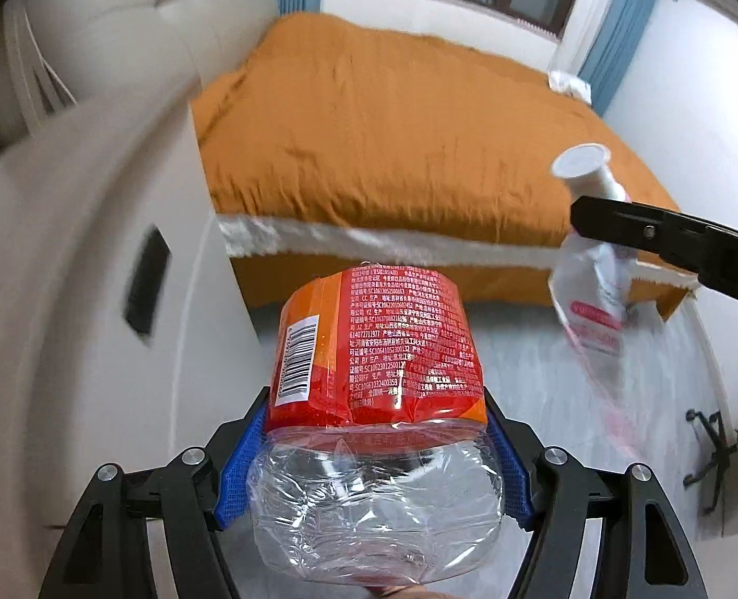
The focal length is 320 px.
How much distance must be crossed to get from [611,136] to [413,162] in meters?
1.388

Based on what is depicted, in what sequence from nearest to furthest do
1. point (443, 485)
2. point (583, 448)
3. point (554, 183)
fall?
point (443, 485), point (554, 183), point (583, 448)

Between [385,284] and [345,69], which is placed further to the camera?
[345,69]

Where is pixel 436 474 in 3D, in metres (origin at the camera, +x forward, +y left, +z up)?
(0.077, -0.019, -0.048)

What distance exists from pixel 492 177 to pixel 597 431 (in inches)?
37.34

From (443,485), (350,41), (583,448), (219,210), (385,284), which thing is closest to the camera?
(443,485)

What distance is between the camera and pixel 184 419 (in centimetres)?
23.6

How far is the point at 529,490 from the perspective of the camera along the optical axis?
6.2 cm

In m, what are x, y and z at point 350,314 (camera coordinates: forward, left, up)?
(0.097, 0.005, -0.005)

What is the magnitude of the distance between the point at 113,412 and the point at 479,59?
200.3 cm

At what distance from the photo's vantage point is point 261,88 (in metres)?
0.695

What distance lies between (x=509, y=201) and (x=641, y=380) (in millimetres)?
1100

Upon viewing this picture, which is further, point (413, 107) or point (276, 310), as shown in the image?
point (276, 310)

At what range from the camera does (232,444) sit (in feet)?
0.258

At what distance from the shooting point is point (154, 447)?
173mm

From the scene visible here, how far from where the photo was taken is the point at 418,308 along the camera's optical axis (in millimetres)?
98

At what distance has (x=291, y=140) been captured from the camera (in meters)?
0.571

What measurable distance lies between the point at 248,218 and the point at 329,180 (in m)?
0.161

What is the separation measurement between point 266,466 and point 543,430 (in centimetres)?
103.6

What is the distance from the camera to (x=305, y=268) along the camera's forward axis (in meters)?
0.684

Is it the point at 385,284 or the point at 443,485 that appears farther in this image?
the point at 385,284

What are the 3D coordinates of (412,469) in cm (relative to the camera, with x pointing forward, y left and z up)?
(7.8, -1.2, -4.6)

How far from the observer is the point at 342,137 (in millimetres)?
598
